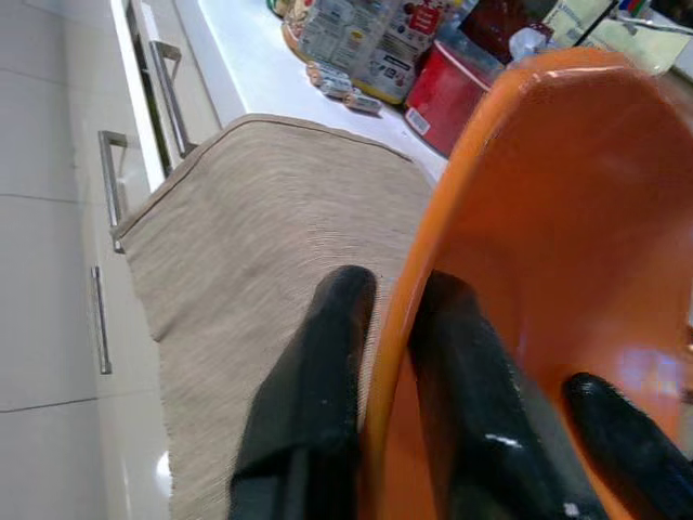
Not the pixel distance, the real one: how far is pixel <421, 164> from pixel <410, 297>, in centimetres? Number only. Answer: 39.2
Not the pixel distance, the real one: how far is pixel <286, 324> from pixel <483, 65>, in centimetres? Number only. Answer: 45.5
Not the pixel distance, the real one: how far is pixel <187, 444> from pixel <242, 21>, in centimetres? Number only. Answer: 39.7
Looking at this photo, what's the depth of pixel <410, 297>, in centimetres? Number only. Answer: 7.4
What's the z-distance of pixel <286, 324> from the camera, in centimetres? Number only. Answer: 23.6
